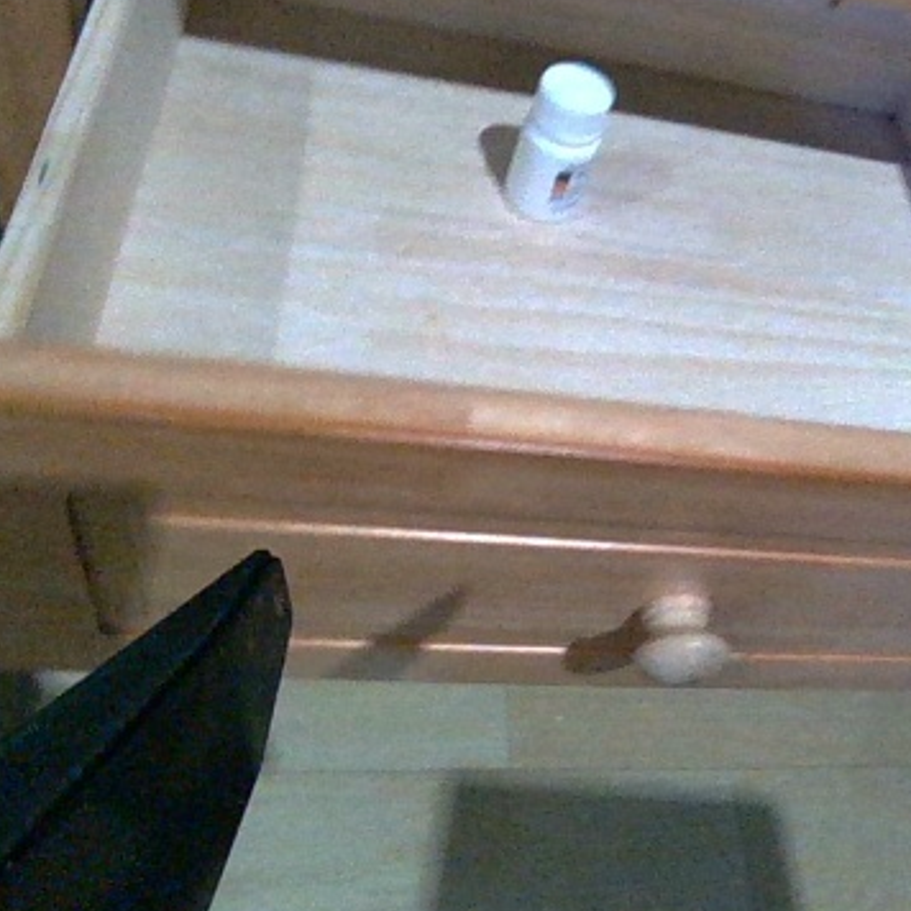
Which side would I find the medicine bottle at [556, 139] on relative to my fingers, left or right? left
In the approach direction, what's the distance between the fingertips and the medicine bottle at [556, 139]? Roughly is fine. 29 cm
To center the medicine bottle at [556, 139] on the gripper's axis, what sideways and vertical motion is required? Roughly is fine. left 2 cm, then down 4 cm
